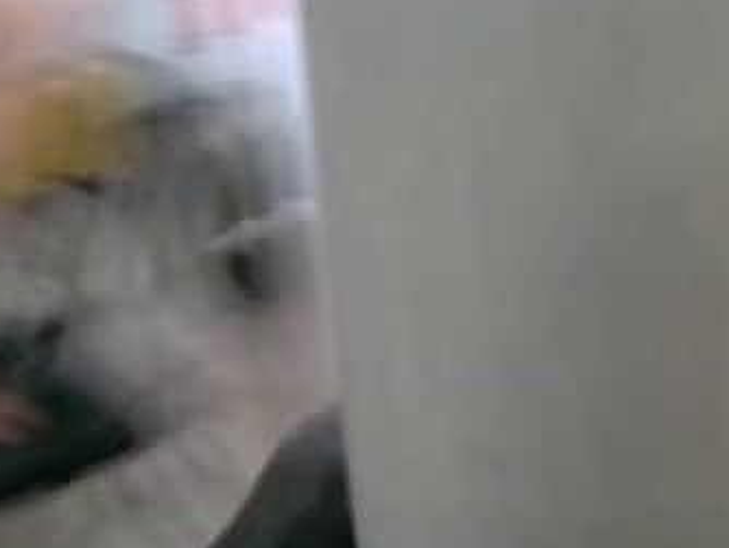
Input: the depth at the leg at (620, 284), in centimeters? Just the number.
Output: 5.0
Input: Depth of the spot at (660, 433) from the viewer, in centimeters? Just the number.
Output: 5.0
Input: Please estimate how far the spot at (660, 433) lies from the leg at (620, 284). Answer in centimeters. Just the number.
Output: 0.9
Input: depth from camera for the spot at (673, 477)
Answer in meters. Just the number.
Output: 0.051
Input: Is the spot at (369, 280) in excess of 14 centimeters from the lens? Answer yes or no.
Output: no
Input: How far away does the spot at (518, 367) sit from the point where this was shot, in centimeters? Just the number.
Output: 5.2
